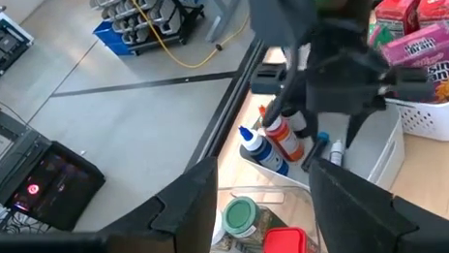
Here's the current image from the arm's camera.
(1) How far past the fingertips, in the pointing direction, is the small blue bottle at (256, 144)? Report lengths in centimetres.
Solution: around 30.3 cm
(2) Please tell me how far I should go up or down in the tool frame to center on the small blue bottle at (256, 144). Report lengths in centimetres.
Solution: 12.8 cm down
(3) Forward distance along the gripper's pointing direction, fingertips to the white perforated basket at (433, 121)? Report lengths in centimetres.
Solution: around 25.0 cm
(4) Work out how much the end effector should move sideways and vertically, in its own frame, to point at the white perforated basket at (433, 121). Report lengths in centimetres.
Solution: 22.2 cm right, then 7.3 cm down
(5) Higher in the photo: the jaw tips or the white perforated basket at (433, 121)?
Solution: the white perforated basket at (433, 121)
